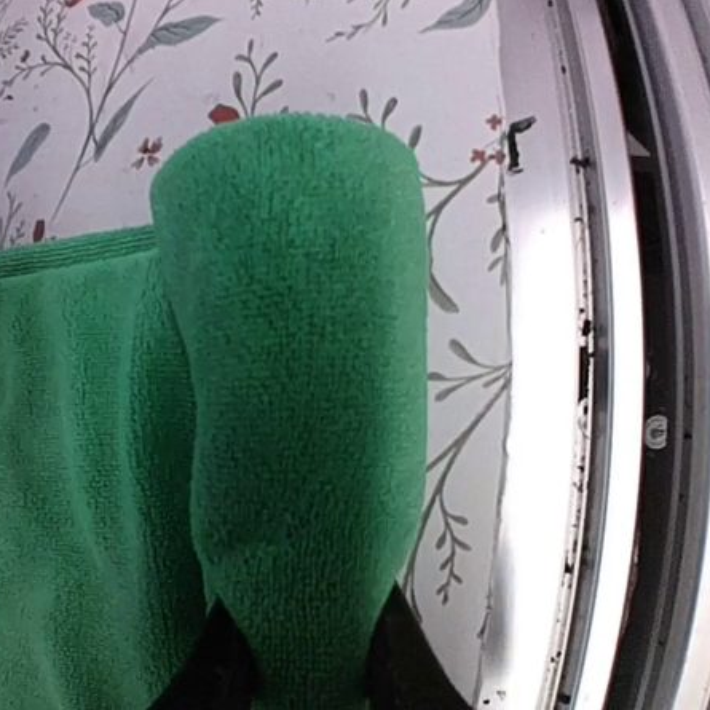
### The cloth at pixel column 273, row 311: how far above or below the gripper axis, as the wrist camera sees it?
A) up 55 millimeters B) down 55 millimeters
A)

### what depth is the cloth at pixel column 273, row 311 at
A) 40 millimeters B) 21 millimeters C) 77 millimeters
C)

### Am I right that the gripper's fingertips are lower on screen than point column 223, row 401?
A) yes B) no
A)

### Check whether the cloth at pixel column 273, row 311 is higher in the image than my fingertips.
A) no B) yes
B)

